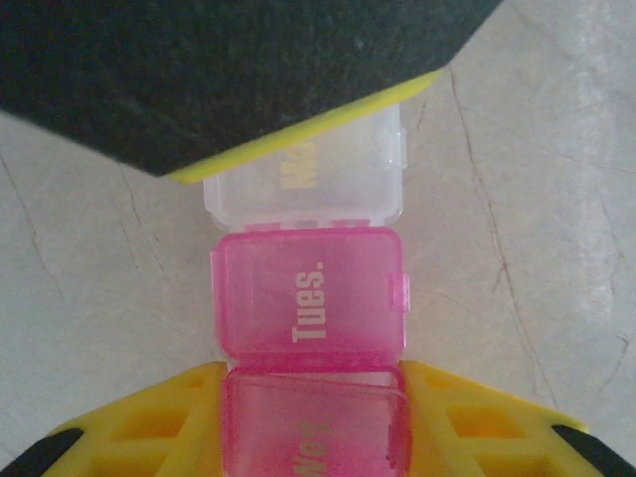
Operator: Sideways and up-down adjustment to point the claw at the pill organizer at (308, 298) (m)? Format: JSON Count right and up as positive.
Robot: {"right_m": -0.002, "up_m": 0.021}
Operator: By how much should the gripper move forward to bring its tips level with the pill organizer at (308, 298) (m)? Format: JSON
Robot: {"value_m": 0.007}
